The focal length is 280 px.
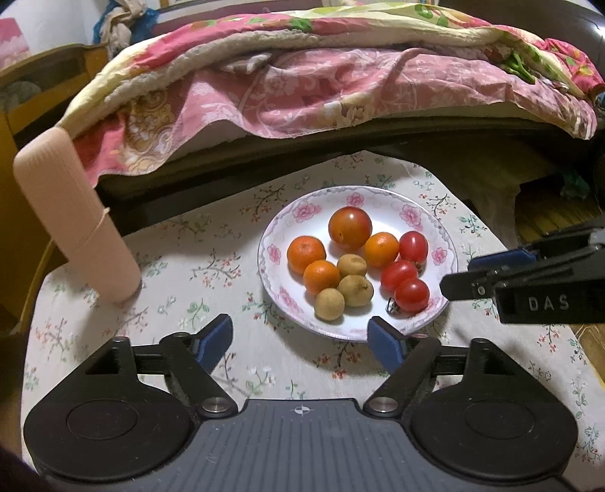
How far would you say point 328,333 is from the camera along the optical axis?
192 millimetres

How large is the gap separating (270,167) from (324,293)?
0.572 ft

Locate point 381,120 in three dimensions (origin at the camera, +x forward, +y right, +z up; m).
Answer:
(0.342, 0.108, 0.182)

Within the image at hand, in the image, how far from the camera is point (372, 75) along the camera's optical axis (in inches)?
11.49

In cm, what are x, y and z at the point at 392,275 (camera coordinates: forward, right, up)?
(23.0, 7.7, -1.7)

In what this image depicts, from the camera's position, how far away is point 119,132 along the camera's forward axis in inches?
9.03

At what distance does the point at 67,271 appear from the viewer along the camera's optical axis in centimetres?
28.5

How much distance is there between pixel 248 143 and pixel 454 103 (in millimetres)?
304

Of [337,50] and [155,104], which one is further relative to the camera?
[337,50]

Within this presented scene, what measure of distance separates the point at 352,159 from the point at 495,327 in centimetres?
24.7

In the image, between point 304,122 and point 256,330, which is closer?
point 256,330

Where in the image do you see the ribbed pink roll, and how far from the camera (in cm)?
[76, 216], 17.6 cm

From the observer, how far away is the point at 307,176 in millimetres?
333

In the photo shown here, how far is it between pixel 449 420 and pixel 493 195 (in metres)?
0.786

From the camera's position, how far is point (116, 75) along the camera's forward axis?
0.208 meters

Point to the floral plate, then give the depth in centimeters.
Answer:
[278,242], 27.0 centimeters

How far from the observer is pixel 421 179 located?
0.357 metres

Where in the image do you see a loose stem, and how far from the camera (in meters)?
[393, 307], 0.223 meters

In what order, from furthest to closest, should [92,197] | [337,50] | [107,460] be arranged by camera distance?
[337,50] > [92,197] > [107,460]

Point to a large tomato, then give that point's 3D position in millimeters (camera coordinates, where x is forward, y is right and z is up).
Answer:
(350,228), at (254, 44, 24)

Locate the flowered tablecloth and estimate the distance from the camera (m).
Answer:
[212, 265], 0.287 m

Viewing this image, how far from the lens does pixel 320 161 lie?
0.334 meters
